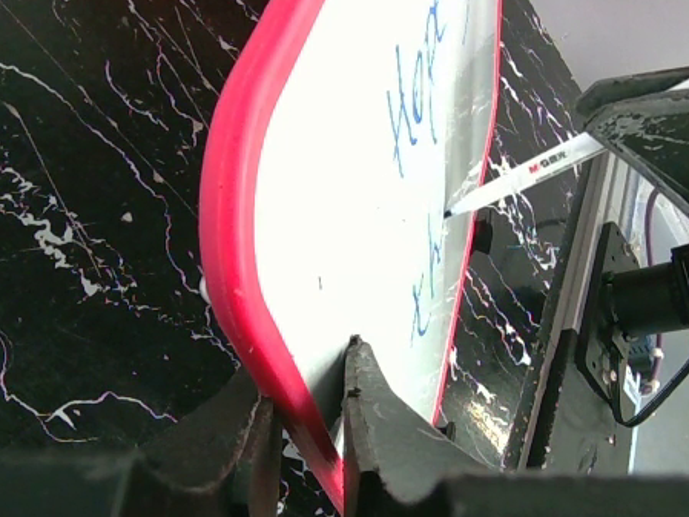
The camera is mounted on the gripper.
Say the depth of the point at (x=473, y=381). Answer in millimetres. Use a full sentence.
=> The range from the camera to the point at (x=473, y=381) is 408 millimetres.
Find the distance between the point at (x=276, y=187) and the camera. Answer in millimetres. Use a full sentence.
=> Relative to the camera, the point at (x=276, y=187) sits at a depth of 92 millimetres.
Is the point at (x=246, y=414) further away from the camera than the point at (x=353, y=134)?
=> Nope.
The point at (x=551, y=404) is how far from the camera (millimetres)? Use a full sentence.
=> The point at (x=551, y=404) has a depth from the camera of 466 millimetres.
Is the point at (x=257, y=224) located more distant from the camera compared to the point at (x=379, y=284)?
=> Nope.
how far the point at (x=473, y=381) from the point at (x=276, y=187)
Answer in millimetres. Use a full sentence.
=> As the crow flies, the point at (x=473, y=381) to the point at (x=276, y=187) is 344 millimetres.
